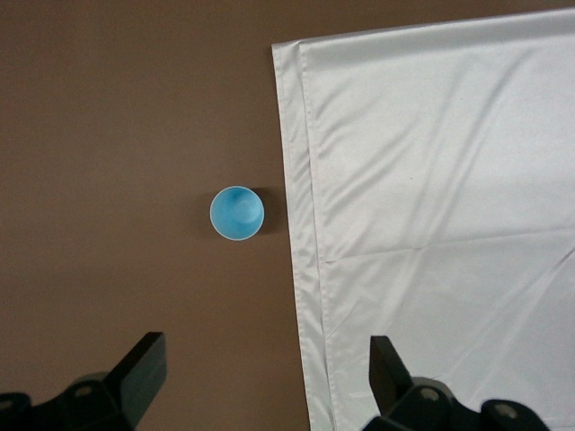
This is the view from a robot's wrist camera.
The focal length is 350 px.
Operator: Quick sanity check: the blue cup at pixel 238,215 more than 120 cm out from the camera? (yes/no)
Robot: no
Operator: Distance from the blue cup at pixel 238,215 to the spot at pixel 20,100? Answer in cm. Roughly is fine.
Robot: 40 cm
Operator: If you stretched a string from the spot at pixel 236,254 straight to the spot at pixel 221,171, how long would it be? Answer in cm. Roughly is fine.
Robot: 14 cm
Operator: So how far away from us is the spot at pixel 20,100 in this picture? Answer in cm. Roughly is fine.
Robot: 56 cm
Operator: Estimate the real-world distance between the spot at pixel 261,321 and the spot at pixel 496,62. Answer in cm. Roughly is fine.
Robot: 56 cm
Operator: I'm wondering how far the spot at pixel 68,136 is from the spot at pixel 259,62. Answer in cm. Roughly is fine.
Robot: 33 cm
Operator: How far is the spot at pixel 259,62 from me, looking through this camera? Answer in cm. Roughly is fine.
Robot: 54 cm
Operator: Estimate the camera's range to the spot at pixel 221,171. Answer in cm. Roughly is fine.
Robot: 57 cm
